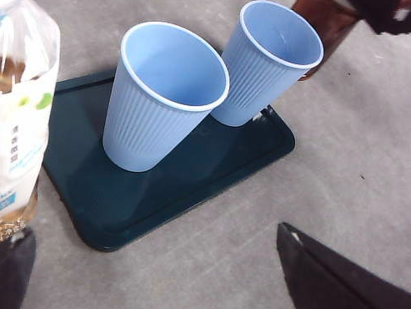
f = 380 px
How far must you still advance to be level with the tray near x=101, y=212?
16.3 centimeters
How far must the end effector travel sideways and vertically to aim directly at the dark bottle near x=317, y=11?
right: 16.1 centimeters, then up: 6.3 centimeters
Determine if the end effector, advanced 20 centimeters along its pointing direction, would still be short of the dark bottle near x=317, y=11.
yes
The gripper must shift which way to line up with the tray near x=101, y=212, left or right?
left
